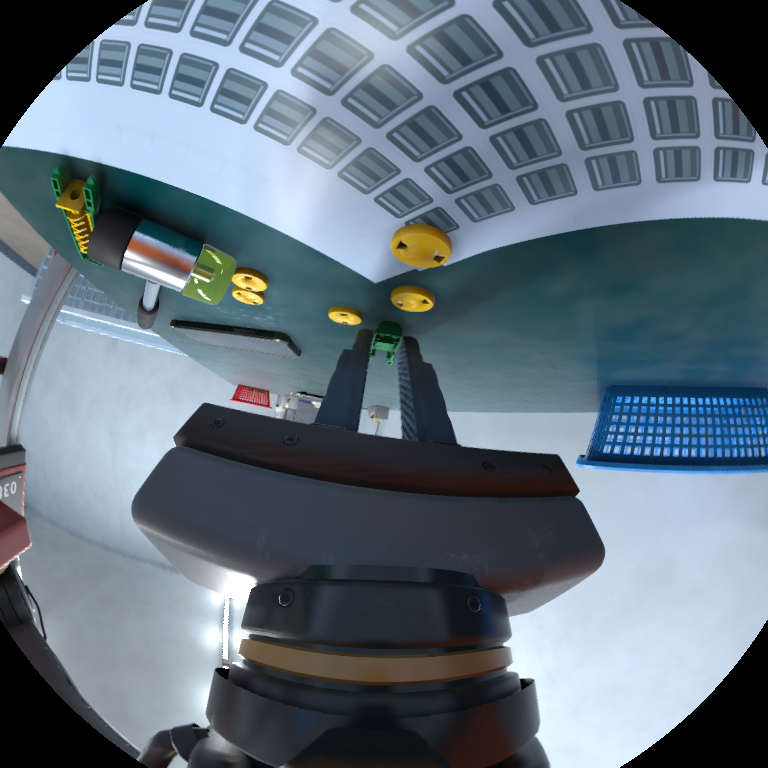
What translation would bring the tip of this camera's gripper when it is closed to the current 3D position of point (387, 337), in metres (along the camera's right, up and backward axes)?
(0.001, 0.009, -0.008)

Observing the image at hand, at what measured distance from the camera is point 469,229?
8.5 centimetres

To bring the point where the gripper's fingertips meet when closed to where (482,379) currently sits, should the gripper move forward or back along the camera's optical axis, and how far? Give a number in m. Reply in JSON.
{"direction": "forward", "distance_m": 0.126}

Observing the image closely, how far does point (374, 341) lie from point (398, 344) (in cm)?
1.9

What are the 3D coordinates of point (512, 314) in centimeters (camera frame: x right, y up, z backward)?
(7.7, 4.1, -14.6)

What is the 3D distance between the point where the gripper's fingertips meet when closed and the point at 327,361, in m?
0.186

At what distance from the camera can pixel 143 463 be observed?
5.942ft

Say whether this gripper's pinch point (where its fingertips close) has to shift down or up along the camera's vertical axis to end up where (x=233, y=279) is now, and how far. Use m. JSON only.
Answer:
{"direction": "up", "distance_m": 0.036}

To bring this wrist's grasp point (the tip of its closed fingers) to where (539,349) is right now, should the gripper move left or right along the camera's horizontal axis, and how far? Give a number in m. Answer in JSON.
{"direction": "right", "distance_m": 0.122}

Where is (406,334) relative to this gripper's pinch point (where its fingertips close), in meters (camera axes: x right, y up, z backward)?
(0.017, 0.012, -0.010)

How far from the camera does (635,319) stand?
10.5 centimetres

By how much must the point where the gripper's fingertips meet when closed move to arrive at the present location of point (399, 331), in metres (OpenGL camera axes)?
(0.010, 0.009, 0.014)

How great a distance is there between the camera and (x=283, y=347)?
0.924ft

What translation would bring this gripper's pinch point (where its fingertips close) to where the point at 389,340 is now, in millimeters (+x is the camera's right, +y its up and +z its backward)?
(3, 6, -8)

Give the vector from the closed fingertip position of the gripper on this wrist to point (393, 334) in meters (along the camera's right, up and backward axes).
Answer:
(0.005, 0.007, 0.015)

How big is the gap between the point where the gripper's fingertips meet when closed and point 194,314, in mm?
203

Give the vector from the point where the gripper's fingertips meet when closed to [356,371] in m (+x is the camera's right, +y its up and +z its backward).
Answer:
(-0.015, -0.022, 0.070)

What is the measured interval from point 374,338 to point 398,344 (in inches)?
0.78

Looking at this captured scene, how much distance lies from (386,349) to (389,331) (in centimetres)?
7.2

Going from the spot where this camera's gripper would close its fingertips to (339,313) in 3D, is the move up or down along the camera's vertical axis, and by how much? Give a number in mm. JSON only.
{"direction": "up", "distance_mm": 20}
